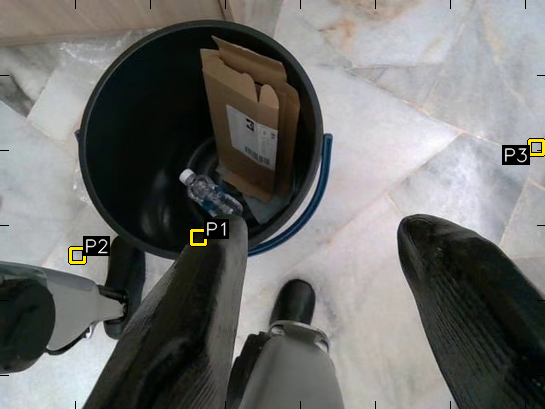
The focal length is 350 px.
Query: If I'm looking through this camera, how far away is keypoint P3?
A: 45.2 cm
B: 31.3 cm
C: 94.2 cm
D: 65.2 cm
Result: D
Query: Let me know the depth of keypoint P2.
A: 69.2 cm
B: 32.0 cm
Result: A
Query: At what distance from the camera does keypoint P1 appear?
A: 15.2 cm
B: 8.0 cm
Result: B
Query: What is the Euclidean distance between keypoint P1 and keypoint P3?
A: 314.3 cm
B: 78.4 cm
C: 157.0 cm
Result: B
